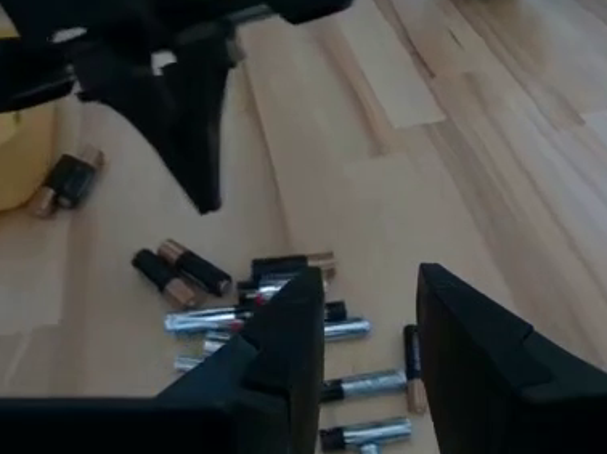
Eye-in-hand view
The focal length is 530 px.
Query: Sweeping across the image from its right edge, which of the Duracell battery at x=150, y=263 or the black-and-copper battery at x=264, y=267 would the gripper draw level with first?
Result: the black-and-copper battery
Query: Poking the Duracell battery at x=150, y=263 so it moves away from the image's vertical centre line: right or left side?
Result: right
